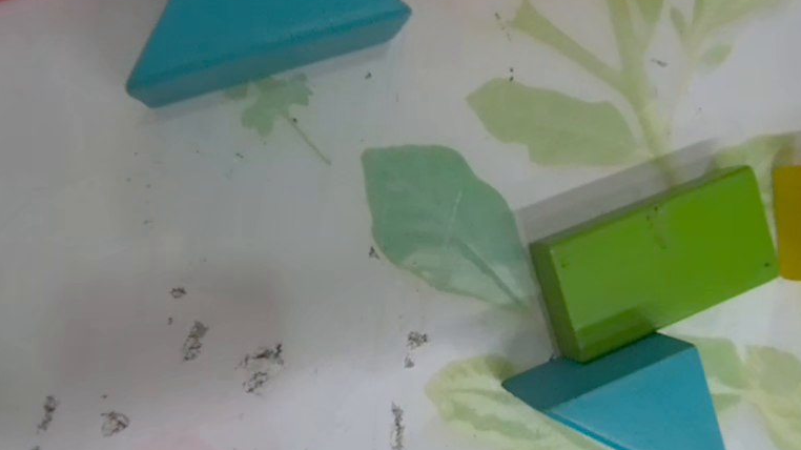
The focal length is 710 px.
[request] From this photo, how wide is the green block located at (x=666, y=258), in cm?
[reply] Somewhere near 3.0 centimeters.
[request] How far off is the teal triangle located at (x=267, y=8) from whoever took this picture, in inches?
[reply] 5.5 inches.
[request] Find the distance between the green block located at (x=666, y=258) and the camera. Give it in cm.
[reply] Its depth is about 18.0 centimeters.
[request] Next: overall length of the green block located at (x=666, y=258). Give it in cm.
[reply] close to 6.3 centimeters
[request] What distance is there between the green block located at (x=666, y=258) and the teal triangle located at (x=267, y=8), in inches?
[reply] ~4.2 inches
